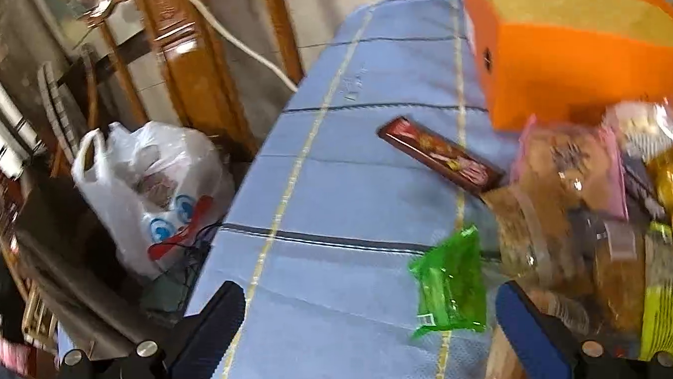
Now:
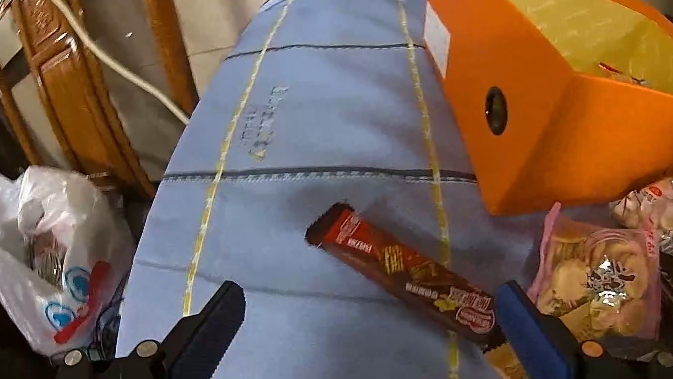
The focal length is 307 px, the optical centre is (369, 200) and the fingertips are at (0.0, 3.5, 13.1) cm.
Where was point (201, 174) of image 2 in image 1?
[311, 109]
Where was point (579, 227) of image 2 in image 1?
[550, 126]
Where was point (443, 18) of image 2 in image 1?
[470, 14]
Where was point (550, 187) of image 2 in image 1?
[526, 103]
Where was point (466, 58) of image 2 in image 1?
[478, 36]
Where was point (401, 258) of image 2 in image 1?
[431, 141]
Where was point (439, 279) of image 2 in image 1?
[453, 153]
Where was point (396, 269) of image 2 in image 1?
[427, 146]
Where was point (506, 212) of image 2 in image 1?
[505, 127]
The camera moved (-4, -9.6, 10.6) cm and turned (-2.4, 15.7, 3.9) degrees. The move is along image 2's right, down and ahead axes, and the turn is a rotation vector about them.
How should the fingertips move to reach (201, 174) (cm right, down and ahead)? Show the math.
Match in image 1: (311, 109)
Lens distortion: large, but it has little effect on this depth
With the camera's turn undone = (311, 109) rotated by (2.4, -15.7, -3.9) degrees = (207, 92)
Shift in y = 92 − 174 = -82 px
Pixels from centre = 92 − 200 = -108 px
Depth = (focal length × move down − pixels from centre × move ahead) ÷ shift = (307 × (-9.6) − (-108) × 10.6) ÷ (-82) = (-2947.2 − (-1144.8)) ÷ (-82) = -1802.4 ÷ (-82) = 22.0 cm
Right of the camera ≈ -13.5 cm
Down from the camera ≈ -2.1 cm
From the fingertips = (right, down, depth) − fingertips = (-13.5, -2.1, 22.0) − (0.0, 3.5, 13.1) = (-13.5, -5.6, 8.9) cm
Is that point where the fingertips would close? no
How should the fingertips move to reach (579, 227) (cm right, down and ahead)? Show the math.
Match in image 1: (550, 126)
Lens distortion: large, but it has little effect on this depth
With the camera's turn undone = (550, 126) rotated by (2.4, -15.7, -3.9) degrees = (446, 113)
Shift in x = 446 − 579 = -133 px
Pixels from centre = 446 − 369 = 77 px
Depth = (focal length × move right − pixels from centre × move ahead) ÷ shift = (307 × (-4) − 77 × 10.6) ÷ (-133) = (-1228 − 816.2) ÷ (-133) = -2044.2 ÷ (-133) = 15.4 cm
Right of the camera ≈ 12.8 cm
Down from the camera ≈ 1.6 cm
From the fingertips = (right, down, depth) − fingertips = (12.8, 1.6, 15.4) − (0.0, 3.5, 13.1) = (12.8, -1.9, 2.3) cm
Is that point where the fingertips would close? no
